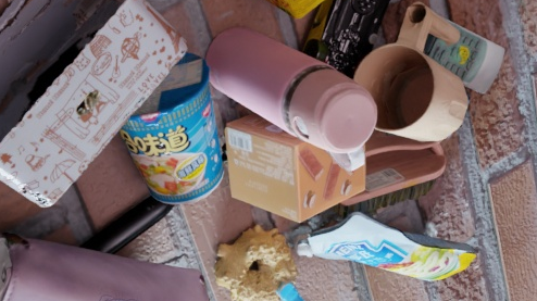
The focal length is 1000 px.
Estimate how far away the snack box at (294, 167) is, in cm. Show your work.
Opposite edges: (224, 128), (364, 190)
Physical span parallel to the image plane: about 14.3 cm
Apparent span = sqrt((364 - 224)^2 + (190 - 128)^2) = 153 px
Depth = focal length * physical span / apparent span = 1000 * 14.3 / 153 = 93.5 cm
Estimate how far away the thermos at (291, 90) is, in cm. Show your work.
Opposite edges: (212, 41), (370, 137)
Physical span parallel to the image plane: about 15.9 cm
Apparent span = sqrt((370 - 212)^2 + (137 - 41)^2) = 185 px
Depth = focal length * physical span / apparent span = 1000 * 15.9 / 185 = 85.9 cm
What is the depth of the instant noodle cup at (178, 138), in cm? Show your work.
Opposite edges: (185, 52), (185, 203)
Physical span parallel to the image plane: about 13.2 cm
Apparent span = 203 - 52 = 151 px
Depth = focal length * physical span / apparent span = 1000 * 13.2 / 151 = 87.4 cm
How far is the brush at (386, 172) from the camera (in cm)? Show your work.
Opposite edges: (339, 210), (441, 143)
Physical span parallel to the image plane: about 12.6 cm
Apparent span = sqrt((441 - 339)^2 + (210 - 143)^2) = 122 px
Depth = focal length * physical span / apparent span = 1000 * 12.6 / 122 = 103.3 cm
